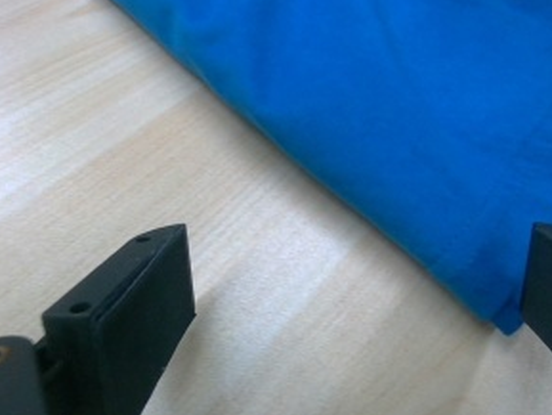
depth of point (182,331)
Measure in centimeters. About 8.7 cm.
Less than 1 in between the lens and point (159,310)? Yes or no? No.
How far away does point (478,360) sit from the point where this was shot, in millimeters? About 101 mm.
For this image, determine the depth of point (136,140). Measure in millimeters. About 142 mm.
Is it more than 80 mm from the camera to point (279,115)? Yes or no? Yes.
